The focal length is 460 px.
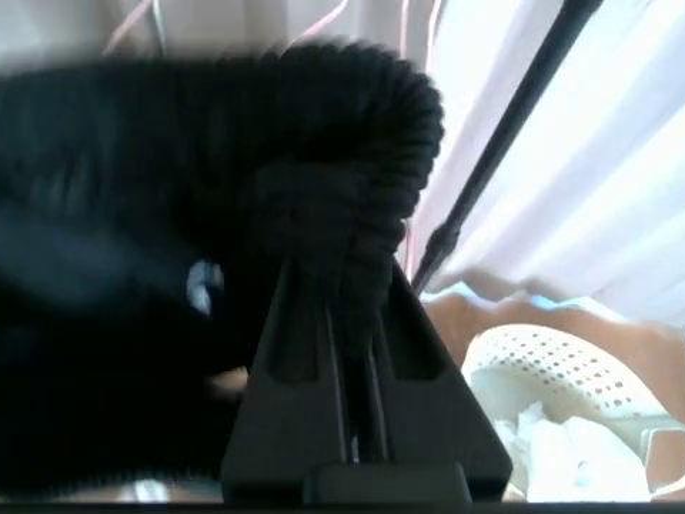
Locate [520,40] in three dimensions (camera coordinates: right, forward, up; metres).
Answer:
(0.259, 0.704, 0.318)

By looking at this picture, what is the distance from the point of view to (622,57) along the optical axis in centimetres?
68.3

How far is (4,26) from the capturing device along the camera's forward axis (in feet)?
2.270

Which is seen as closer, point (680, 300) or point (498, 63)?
point (498, 63)

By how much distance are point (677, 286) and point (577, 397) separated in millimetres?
411

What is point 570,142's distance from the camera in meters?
0.857

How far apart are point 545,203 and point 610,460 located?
1.728ft

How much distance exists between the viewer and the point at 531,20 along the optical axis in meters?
0.673

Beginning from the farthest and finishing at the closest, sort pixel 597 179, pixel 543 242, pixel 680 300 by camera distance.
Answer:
pixel 680 300
pixel 543 242
pixel 597 179

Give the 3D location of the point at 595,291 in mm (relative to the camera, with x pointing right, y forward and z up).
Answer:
(729, 1405, -102)

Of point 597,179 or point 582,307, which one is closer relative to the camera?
point 597,179

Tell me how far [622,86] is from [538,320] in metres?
0.899

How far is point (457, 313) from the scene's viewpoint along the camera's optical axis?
147.6 cm

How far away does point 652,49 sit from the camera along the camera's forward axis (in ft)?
2.208

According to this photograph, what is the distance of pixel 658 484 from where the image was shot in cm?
95.9

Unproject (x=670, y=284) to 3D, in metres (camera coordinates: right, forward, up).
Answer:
(0.867, 1.304, -0.074)

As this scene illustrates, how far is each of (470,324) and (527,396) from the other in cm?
25.2

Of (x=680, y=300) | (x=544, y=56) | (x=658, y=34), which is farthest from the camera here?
(x=680, y=300)

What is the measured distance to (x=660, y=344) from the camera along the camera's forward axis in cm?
149.6

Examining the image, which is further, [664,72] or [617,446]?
[617,446]

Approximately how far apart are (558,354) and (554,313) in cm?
35.0

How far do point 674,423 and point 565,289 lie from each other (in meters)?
0.473

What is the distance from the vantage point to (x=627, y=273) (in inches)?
50.55
